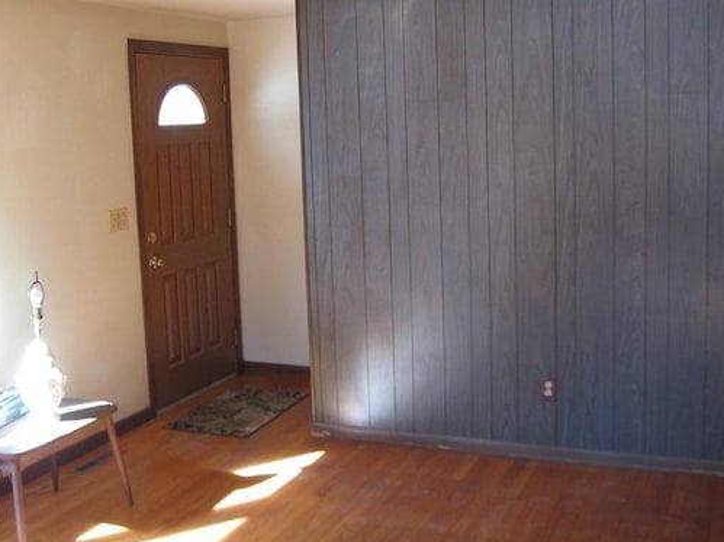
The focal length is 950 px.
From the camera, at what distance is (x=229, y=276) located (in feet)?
19.4

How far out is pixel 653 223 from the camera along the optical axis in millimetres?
4142

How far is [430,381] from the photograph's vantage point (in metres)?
4.63

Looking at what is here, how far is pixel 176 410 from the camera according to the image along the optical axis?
5.35 m

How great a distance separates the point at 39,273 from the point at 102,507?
1115 millimetres

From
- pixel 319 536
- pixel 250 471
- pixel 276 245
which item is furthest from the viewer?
pixel 276 245

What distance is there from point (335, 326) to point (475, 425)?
2.75ft

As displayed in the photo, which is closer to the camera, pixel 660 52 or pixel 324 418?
pixel 660 52

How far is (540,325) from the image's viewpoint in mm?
4384

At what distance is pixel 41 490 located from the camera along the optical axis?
4.26 m

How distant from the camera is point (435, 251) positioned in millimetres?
4504

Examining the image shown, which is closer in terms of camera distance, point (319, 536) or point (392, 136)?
point (319, 536)

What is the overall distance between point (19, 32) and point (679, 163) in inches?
117

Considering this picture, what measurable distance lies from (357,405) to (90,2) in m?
2.40

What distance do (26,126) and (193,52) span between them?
1.40 metres

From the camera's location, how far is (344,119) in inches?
179

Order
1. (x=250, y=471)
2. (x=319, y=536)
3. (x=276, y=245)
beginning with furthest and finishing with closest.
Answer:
(x=276, y=245)
(x=250, y=471)
(x=319, y=536)

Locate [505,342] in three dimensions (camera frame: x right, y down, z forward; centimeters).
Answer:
(67, 34, 446)

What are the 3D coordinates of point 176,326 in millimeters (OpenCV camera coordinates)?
(-1068, 321, 5427)

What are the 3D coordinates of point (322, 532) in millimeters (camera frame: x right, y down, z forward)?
(-155, 1032, 3758)

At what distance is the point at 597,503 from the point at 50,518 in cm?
228

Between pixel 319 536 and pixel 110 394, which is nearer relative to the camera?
pixel 319 536

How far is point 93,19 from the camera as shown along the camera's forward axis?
4.65 metres
